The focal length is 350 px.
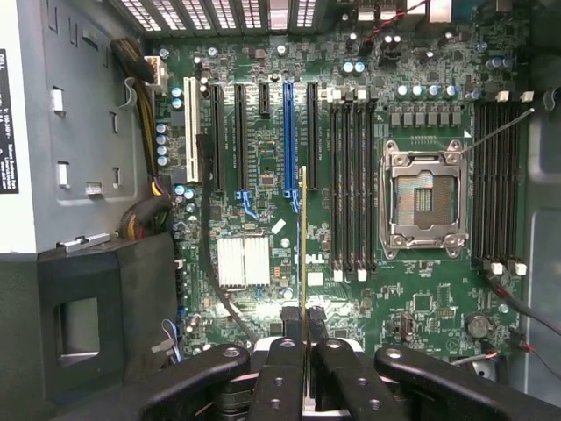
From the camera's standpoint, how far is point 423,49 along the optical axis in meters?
0.289

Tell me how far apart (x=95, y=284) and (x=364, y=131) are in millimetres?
232

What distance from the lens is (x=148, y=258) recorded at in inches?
9.12

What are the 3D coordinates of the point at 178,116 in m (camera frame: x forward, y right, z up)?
(0.293, -0.086, 0.084)

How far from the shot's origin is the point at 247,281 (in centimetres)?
30.0

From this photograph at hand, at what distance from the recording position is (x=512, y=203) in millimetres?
295

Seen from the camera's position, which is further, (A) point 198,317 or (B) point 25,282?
(A) point 198,317

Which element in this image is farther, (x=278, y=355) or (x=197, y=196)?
(x=197, y=196)

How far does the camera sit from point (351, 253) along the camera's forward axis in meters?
0.302

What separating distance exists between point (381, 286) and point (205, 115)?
0.707ft

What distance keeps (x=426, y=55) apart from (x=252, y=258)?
0.226 meters

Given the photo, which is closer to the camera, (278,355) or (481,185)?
(278,355)

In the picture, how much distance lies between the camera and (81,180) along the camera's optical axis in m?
0.199

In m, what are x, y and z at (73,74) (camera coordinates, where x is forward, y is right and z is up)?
(0.192, -0.116, 0.079)

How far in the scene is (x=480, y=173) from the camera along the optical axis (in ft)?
0.970

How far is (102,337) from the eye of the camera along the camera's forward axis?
18.3 cm

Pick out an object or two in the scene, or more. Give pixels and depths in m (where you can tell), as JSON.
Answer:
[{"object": "ram", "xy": [304, 246]}, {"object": "green motherboard", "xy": [263, 289], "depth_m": 0.308}, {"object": "heat sink", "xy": [243, 260], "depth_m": 0.300}, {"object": "open processor socket", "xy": [424, 197], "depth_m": 0.299}]

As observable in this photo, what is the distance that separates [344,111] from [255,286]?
0.557ft
